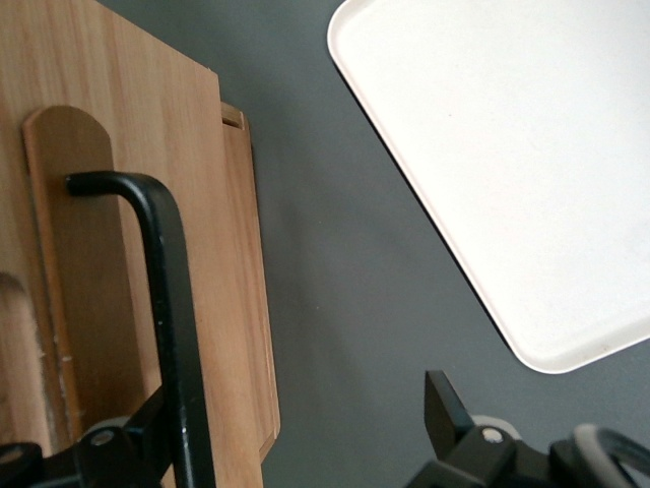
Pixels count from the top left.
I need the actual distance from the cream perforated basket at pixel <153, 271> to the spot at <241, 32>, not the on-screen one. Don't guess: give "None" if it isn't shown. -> None
From the camera, how far is the handle at pixel <168, 295>? Don't guess: give "None" if it isn't shown. -> 4.6 inches
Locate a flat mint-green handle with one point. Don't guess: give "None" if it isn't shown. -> None
